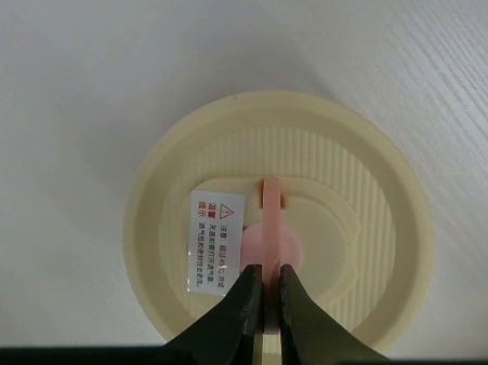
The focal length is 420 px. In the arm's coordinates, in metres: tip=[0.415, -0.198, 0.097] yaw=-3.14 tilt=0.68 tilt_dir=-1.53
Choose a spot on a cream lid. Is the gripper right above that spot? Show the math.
Cream lid: at (347, 166)
Going straight down, the gripper lands at: (275, 229)
Offset right in the picture ≈ 0.029 m
Offset up in the picture ≈ 0.037 m
Picture right, in the arm's axes = (cos(yaw), sin(yaw)) = (cos(-3.14), sin(-3.14)) = (-1.000, -0.002)
Picture up, in the arm's axes = (-sin(yaw), cos(yaw)) = (0.002, -1.000)
Move = offset right × picture right + offset up × picture up = 0.029 × (-1.000, -0.002) + 0.037 × (0.002, -1.000) = (-0.029, -0.037) m
Goal = tip + move = (0.415, -0.198) + (-0.029, -0.037) = (0.386, -0.235) m
Distance to move = √((-0.029)² + (-0.037)²) = 0.047 m
Lined up (within 0.02 m)? 0.047 ≥ 0.02, so no
